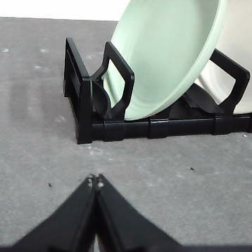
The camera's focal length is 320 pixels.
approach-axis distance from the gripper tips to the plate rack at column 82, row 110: 213 mm
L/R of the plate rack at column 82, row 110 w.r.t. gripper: left
